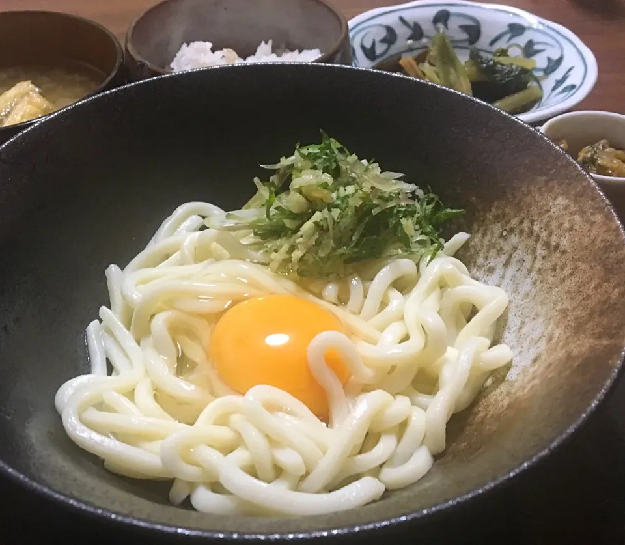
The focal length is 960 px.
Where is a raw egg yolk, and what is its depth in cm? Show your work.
Location: (274, 347)
Endpoints: (215, 329), (348, 370)
Size in the image = √((348 - 215)² + (370 - 329)²) = 139 px
Actual size ≈ 4.1 cm
Depth = focal length × actual size / size in the image = 960 × 4.1 / 139 = 28.3 cm
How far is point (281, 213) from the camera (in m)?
0.302
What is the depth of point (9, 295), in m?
0.286
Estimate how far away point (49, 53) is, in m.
0.397
